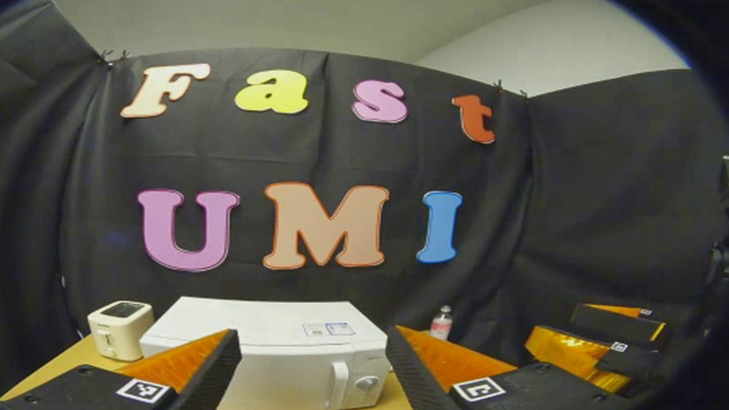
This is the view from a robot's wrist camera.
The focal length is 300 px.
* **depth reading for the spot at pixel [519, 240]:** 91.5 cm
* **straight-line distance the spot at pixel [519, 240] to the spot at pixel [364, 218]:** 56.2 cm
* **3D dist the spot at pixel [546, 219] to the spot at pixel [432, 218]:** 45.3 cm
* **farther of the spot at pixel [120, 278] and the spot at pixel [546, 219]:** the spot at pixel [546, 219]
